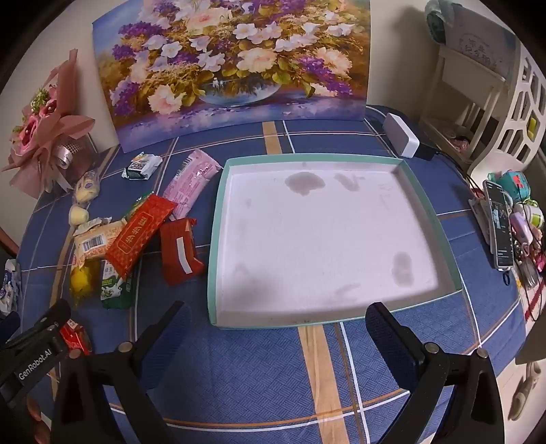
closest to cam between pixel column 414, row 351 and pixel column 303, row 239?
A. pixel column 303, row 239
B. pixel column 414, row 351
B
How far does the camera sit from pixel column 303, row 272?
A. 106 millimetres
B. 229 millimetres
B
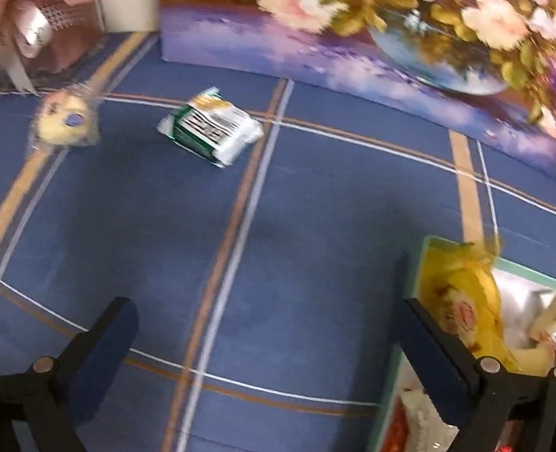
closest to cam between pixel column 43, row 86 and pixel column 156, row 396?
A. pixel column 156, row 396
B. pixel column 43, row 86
A
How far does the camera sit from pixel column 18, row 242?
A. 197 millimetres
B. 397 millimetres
A
